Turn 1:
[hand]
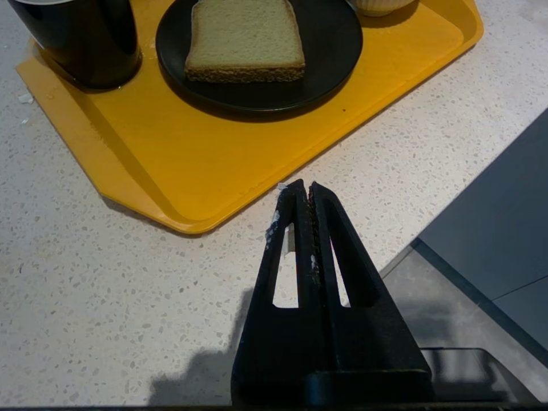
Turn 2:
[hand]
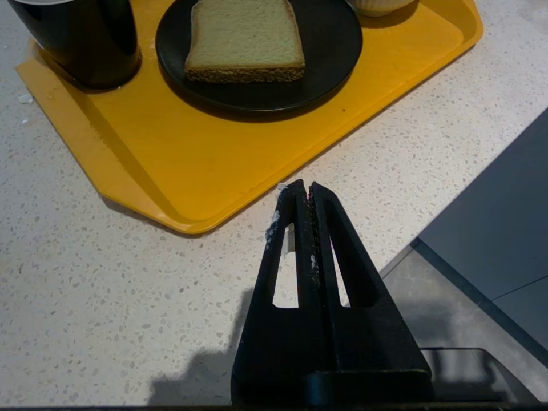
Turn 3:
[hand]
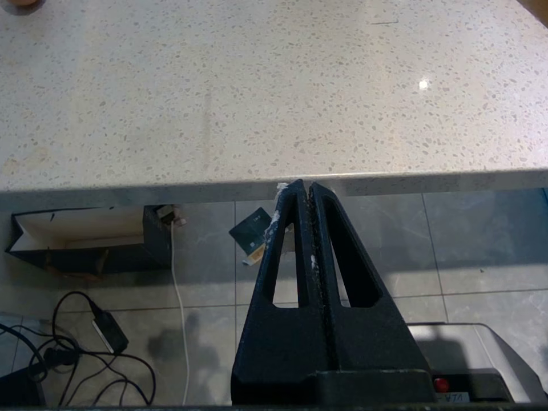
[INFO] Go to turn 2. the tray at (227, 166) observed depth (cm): 33.3
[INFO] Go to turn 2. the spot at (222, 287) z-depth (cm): 28.4
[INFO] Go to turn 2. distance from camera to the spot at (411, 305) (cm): 108.5
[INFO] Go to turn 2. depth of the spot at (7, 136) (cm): 35.5
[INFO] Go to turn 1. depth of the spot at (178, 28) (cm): 38.5
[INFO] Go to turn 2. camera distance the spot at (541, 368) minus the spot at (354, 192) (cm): 68.8
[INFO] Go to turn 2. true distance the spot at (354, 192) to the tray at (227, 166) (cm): 11.5
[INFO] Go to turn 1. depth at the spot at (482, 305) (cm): 107.9
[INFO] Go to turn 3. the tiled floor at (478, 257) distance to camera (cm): 112.3
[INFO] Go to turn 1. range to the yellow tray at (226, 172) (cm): 33.0
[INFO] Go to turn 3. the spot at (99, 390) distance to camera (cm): 103.1
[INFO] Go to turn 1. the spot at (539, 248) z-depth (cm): 77.4
